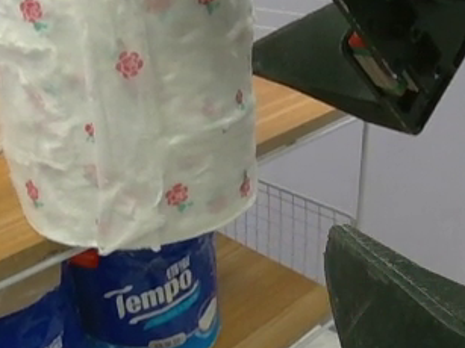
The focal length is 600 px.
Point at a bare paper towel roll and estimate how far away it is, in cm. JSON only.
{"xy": [118, 37], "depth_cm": 19.4}
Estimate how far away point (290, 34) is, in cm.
26.1
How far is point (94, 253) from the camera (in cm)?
34.8
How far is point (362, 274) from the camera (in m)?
0.125
